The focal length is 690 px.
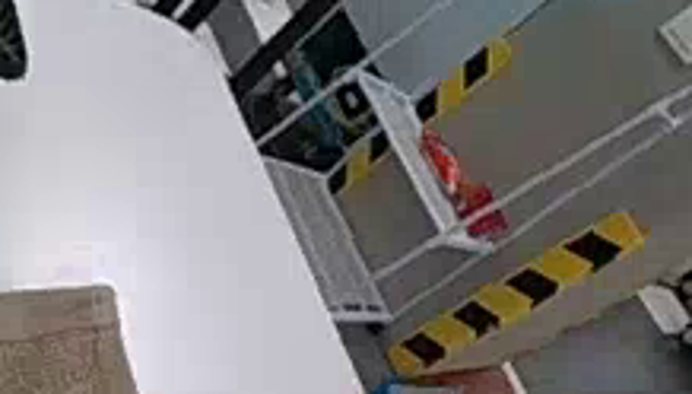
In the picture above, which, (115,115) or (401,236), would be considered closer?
(115,115)

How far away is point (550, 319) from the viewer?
2.279m

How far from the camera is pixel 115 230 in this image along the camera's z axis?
0.316 metres

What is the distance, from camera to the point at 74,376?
23.3 centimetres

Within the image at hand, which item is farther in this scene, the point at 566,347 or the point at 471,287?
the point at 566,347

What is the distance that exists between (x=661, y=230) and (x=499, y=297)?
445 millimetres

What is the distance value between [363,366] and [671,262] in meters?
1.036

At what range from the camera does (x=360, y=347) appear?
2027mm

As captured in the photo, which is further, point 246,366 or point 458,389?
point 458,389

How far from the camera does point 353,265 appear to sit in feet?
6.985

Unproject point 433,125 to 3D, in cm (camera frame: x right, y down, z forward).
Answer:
(26.1, -21.3, 214.2)

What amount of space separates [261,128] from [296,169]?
26.3 centimetres

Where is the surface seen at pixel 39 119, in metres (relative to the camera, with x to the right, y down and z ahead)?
(-0.146, -0.037, 0.321)

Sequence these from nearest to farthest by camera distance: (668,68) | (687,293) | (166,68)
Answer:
(166,68) < (668,68) < (687,293)

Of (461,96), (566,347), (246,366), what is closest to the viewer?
(246,366)

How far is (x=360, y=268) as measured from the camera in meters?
2.146

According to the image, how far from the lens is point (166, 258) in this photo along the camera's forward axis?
0.330 metres

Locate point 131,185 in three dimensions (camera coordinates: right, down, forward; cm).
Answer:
(-10.8, -0.5, 34.2)

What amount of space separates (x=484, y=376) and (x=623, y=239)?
3.467 ft

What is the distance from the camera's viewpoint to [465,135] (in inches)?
81.99

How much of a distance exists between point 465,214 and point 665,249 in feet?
2.133

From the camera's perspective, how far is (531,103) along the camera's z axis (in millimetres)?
1983

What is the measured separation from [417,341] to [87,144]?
5.965ft
